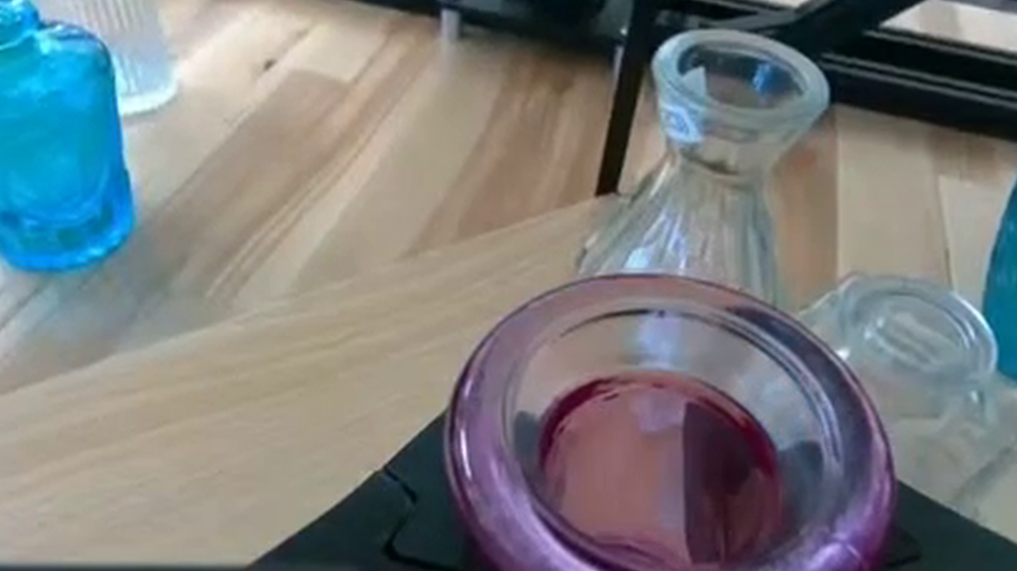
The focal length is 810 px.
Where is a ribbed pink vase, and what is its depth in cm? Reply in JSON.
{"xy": [675, 482], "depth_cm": 7.2}
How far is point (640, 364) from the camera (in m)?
0.077
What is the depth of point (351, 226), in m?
0.361
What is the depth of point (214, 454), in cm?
22.1
